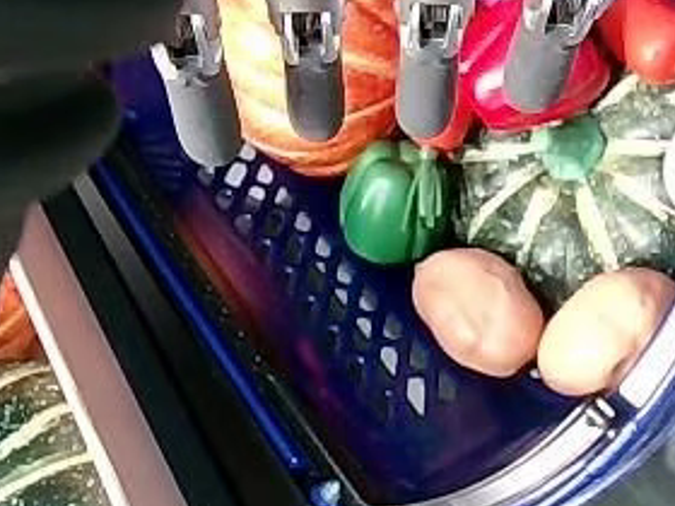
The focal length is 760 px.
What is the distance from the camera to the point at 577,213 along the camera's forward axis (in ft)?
1.528

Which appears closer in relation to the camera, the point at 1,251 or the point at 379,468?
the point at 1,251

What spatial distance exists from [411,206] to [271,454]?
0.187 metres

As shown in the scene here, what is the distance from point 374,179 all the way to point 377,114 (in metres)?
0.043

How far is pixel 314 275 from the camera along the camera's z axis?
51.0 cm

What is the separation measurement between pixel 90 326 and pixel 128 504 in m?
0.112

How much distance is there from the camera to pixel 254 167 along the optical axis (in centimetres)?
57.1

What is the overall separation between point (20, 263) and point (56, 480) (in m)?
0.121

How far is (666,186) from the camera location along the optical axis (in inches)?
16.22

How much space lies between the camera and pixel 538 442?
300 mm

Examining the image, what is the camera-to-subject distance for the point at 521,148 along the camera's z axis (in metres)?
0.495

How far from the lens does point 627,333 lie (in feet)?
1.322

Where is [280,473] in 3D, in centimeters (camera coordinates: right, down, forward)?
(-3.0, 11.8, 39.9)

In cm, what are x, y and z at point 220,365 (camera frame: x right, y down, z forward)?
(-6.5, 6.4, 42.8)

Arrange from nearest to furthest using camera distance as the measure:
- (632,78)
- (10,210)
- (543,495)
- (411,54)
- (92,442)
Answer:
(10,210) < (411,54) < (543,495) < (92,442) < (632,78)

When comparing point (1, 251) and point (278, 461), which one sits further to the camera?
point (278, 461)

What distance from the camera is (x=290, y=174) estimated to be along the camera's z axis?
575 mm

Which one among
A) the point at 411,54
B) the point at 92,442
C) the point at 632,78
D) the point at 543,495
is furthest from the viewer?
the point at 632,78

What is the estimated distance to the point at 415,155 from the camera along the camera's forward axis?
51.0 cm

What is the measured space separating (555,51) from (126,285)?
13.91 inches

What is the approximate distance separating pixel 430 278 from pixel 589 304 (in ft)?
0.338

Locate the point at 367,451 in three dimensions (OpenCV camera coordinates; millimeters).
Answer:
(16, 106, 396)
